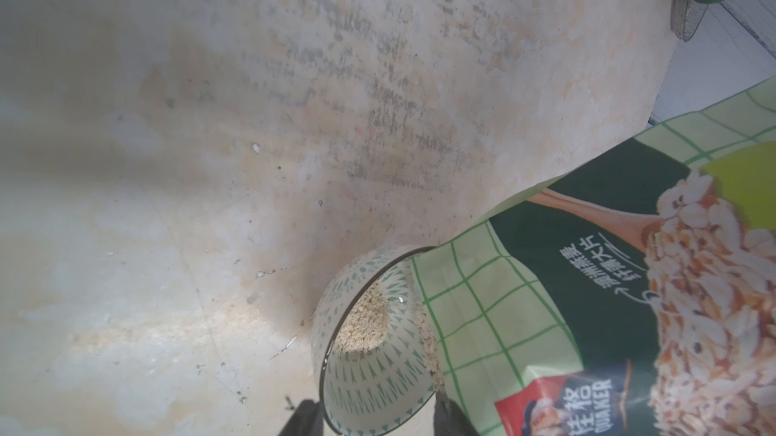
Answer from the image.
Distance of the bowl @ (366, 383) from the gripper fingertips? 11.3 cm
